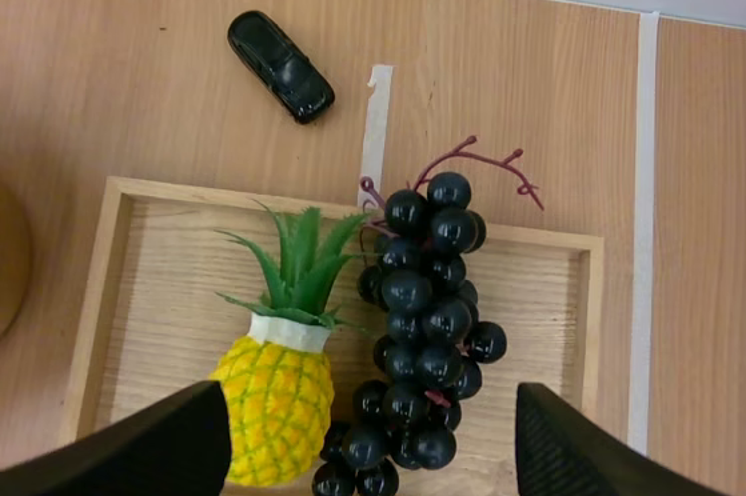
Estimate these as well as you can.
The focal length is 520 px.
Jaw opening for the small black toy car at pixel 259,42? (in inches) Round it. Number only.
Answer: 1
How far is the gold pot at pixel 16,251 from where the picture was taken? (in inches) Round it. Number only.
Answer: 10
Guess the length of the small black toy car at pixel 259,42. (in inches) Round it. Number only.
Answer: 3
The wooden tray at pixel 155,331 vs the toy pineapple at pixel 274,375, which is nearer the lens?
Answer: toy pineapple
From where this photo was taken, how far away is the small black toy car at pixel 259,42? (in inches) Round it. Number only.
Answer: 11
